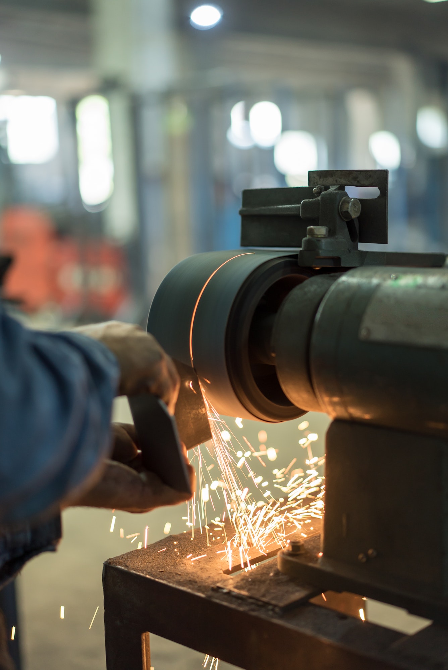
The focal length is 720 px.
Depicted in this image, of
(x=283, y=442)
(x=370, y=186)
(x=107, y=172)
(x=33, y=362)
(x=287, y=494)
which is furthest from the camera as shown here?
(x=107, y=172)

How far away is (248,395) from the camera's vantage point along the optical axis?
3.19 ft

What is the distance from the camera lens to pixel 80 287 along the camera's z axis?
6480 millimetres

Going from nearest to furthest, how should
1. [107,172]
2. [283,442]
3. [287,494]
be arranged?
1. [287,494]
2. [283,442]
3. [107,172]

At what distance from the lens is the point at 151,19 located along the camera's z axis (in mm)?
5480

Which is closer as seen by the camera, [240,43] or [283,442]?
[283,442]

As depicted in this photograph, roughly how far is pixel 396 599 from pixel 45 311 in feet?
20.7

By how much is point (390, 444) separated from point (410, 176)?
270 inches

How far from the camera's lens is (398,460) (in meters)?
0.81

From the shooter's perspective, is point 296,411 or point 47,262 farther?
point 47,262

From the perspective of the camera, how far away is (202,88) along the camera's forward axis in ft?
17.9

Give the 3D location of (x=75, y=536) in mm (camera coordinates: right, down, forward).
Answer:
(-576, 782, 2773)

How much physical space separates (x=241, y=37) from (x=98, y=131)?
62.2 inches

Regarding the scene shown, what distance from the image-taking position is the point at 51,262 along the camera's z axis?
658cm

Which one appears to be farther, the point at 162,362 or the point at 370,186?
the point at 370,186

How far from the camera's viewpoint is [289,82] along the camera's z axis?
6.95 metres

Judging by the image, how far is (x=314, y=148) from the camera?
692 centimetres

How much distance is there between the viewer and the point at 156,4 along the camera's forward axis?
546cm

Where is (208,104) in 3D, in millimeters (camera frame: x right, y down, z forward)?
(-119, -1797, 5570)

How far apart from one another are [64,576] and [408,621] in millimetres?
1157

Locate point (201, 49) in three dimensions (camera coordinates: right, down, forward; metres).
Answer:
(-0.19, -2.38, 5.95)

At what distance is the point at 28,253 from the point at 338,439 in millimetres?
6088

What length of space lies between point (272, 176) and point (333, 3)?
1694 mm
